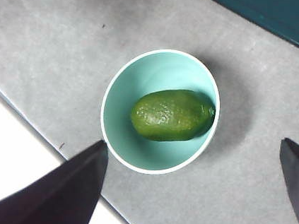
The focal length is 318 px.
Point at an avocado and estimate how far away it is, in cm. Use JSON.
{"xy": [173, 114], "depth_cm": 30.0}
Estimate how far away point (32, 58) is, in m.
0.435
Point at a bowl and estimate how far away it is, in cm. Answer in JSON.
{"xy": [121, 96], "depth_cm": 33.2}
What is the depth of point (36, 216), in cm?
7.7
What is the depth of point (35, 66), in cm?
42.9
